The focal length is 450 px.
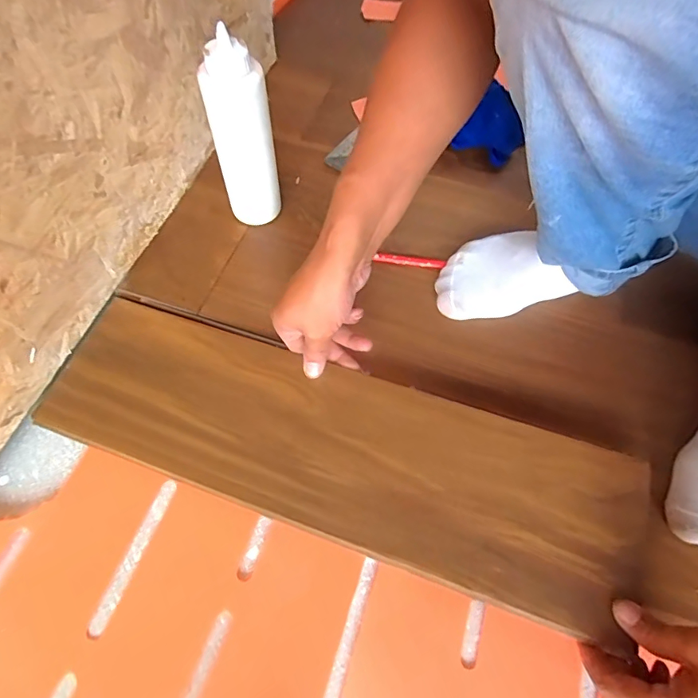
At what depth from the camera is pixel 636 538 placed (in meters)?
0.37

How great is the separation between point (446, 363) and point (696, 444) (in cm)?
24.6

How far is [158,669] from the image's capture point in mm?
372

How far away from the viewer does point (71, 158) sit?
40.9 cm

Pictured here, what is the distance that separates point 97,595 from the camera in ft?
1.29

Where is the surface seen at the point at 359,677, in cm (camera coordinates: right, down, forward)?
(0.9, 27.2, 37.4)

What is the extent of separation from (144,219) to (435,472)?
1.412 ft

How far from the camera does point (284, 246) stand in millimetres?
556

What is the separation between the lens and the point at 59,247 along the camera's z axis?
426 millimetres

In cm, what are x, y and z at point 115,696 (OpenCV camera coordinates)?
(-18.6, 27.8, 36.1)

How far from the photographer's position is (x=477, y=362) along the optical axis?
19.75 inches

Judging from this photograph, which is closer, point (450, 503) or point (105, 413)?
point (450, 503)

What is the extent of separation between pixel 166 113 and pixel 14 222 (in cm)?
22.4

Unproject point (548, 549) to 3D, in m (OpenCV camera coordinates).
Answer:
(0.165, 0.166, 0.374)

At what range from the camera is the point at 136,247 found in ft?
1.74

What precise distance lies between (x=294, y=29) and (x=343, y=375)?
639 millimetres

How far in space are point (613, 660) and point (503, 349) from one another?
0.951 ft

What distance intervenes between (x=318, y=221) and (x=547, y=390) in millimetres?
340

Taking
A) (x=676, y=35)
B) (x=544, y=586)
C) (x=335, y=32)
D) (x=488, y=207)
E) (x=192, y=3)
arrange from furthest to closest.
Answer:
(x=335, y=32) → (x=488, y=207) → (x=192, y=3) → (x=544, y=586) → (x=676, y=35)

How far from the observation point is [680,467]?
427mm

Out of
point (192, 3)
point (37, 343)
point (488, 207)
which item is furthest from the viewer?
point (488, 207)

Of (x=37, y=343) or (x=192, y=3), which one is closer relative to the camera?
(x=37, y=343)
